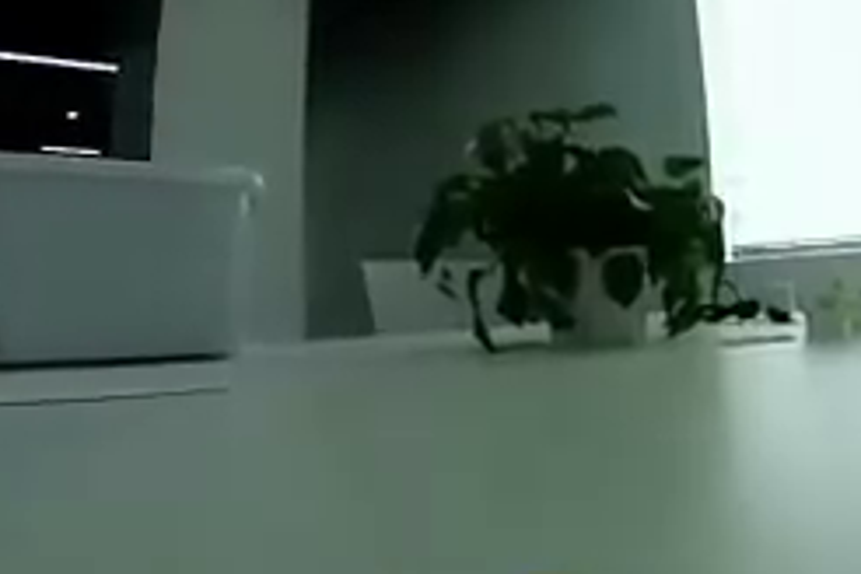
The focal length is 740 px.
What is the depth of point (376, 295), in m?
1.525
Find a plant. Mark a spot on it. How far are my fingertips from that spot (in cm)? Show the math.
Where the fingertips would meet: at (493, 518), depth ~ 12.4 cm
Plant: at (551, 201), depth ~ 94.3 cm
Forward = object depth - fingertip depth = 94.3 - 12.4 = 81.9 cm
Right of the fingertips ~ 5.8 cm
Down from the fingertips ~ -9.1 cm
Total distance = sqrt(forward**2 + right**2 + down**2) = sqrt(81.9**2 + 5.8**2 + (-9.1)**2) = 82.6 cm
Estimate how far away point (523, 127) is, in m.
1.058
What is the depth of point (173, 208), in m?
0.834
